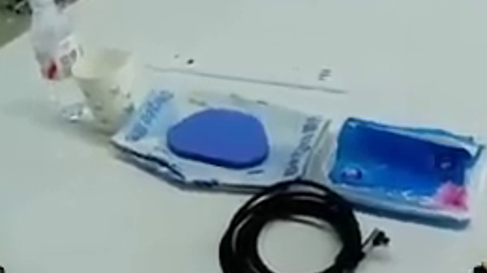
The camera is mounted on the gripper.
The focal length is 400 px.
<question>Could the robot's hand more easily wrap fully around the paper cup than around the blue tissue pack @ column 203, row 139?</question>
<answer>yes</answer>
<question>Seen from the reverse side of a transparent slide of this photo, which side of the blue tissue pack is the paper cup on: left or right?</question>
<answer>right</answer>
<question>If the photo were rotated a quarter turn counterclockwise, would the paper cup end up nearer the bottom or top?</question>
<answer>bottom</answer>
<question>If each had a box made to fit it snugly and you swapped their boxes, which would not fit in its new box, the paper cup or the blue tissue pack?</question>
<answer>the blue tissue pack</answer>
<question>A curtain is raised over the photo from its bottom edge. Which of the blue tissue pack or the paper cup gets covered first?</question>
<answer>the blue tissue pack</answer>
